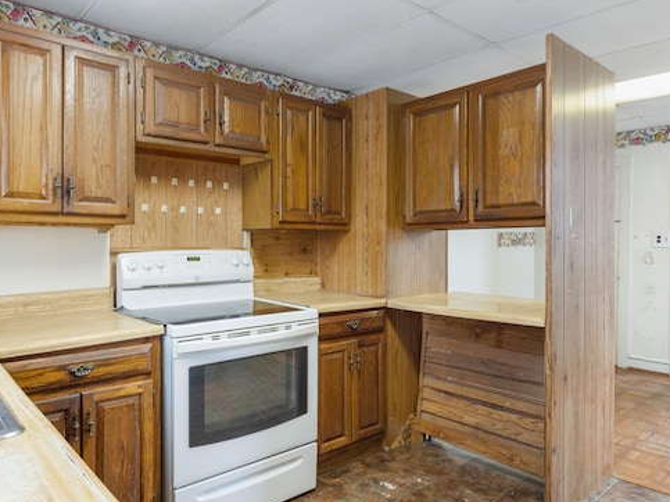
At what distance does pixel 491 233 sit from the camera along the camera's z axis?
4.84 metres

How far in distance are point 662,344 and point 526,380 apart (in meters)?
2.86

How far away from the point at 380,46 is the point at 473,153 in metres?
0.80

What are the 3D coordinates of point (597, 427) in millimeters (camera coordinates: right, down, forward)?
(1330, 900, 2605)

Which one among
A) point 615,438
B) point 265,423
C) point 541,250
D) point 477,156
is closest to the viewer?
point 265,423

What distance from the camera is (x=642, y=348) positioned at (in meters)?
4.86

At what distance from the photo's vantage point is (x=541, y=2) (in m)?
2.30

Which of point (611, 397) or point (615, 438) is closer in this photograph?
point (611, 397)

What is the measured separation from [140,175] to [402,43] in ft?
5.33

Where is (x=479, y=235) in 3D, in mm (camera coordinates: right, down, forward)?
(1338, -152, 4656)

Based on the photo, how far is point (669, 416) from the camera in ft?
12.0

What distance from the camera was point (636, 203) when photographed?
486 centimetres

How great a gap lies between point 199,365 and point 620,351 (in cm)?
451

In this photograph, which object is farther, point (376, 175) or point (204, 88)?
point (376, 175)

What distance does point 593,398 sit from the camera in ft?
8.36

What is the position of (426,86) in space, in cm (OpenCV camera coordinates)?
(65, -118, 353)

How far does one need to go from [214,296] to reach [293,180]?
2.69 ft

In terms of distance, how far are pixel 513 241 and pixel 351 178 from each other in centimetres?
245

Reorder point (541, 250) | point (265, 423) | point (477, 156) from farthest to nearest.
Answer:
point (541, 250) > point (477, 156) > point (265, 423)

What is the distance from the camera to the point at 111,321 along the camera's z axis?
207cm

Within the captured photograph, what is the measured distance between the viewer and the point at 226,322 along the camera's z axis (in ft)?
6.88

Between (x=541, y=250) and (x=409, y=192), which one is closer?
(x=409, y=192)

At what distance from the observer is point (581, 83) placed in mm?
2398
